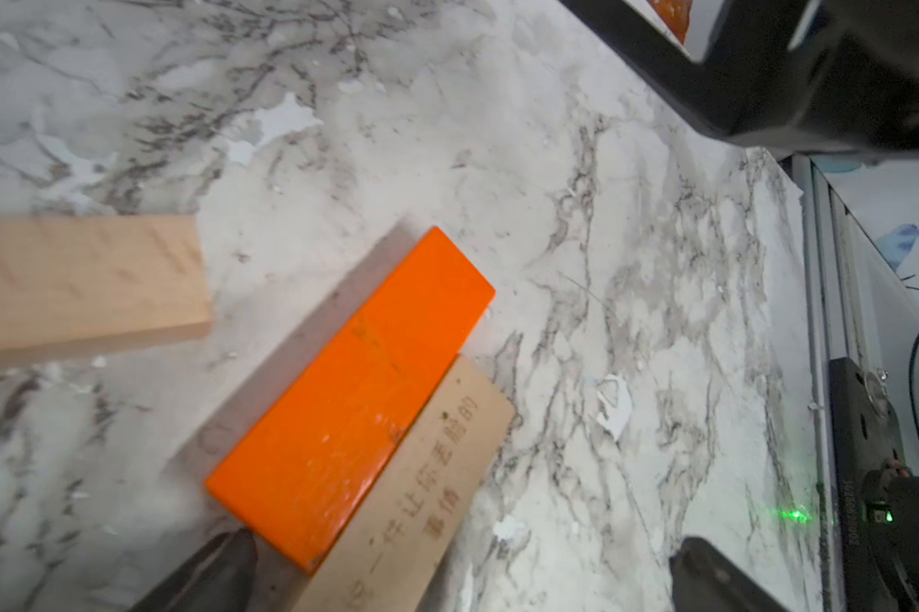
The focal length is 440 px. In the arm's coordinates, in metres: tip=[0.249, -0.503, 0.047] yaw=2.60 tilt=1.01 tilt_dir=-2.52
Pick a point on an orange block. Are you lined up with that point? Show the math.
Orange block: pixel (357, 399)
Where the gripper would land, going straight down: (416, 548)
Gap right in the picture ≈ -0.018 m
Gap up in the picture ≈ 0.032 m
Picture right, in the arm's axes = (cos(yaw), sin(yaw)) = (cos(2.60), sin(2.60)) = (-0.857, 0.516)
Picture up, in the arm's axes = (-sin(yaw), cos(yaw)) = (-0.516, -0.857)
Move = gap right × picture right + gap up × picture up = -0.018 × (-0.857, 0.516) + 0.032 × (-0.516, -0.857) = (-0.001, -0.037) m
Target = tip + move = (0.249, -0.503) + (-0.001, -0.037) = (0.248, -0.540) m
Length of the move = √((-0.001)² + (-0.037)²) = 0.037 m
Lined up (within 0.02 m)? 0.037 ≥ 0.02, so no
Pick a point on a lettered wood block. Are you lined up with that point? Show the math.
Lettered wood block: pixel (412, 535)
Where the gripper would land, going straight down: (416, 548)
Gap right in the picture ≈ -0.001 m
Gap up in the picture ≈ 0.003 m
Picture right, in the arm's axes = (cos(yaw), sin(yaw)) = (cos(2.60), sin(2.60)) = (-0.857, 0.516)
Picture up, in the arm's axes = (-sin(yaw), cos(yaw)) = (-0.516, -0.857)
Move = gap right × picture right + gap up × picture up = -0.001 × (-0.857, 0.516) + 0.003 × (-0.516, -0.857) = (-0.001, -0.003) m
Target = tip + move = (0.249, -0.503) + (-0.001, -0.003) = (0.248, -0.506) m
Length of the move = √((-0.001)² + (-0.003)²) = 0.003 m
Lined up (within 0.02 m)? 0.003 < 0.02, so yes
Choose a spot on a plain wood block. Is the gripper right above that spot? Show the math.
Plain wood block: pixel (1, 289)
Where the gripper would land, going straight down: (416, 548)
Gap right in the picture ≈ -0.089 m
Gap up in the picture ≈ 0.043 m
Picture right, in the arm's axes = (cos(yaw), sin(yaw)) = (cos(2.60), sin(2.60)) = (-0.857, 0.516)
Picture up, in the arm's axes = (-sin(yaw), cos(yaw)) = (-0.516, -0.857)
Move = gap right × picture right + gap up × picture up = -0.089 × (-0.857, 0.516) + 0.043 × (-0.516, -0.857) = (0.054, -0.083) m
Target = tip + move = (0.249, -0.503) + (0.054, -0.083) = (0.303, -0.586) m
Length of the move = √(0.054² + (-0.083)²) = 0.099 m
Lined up (within 0.02 m)? 0.099 ≥ 0.02, so no
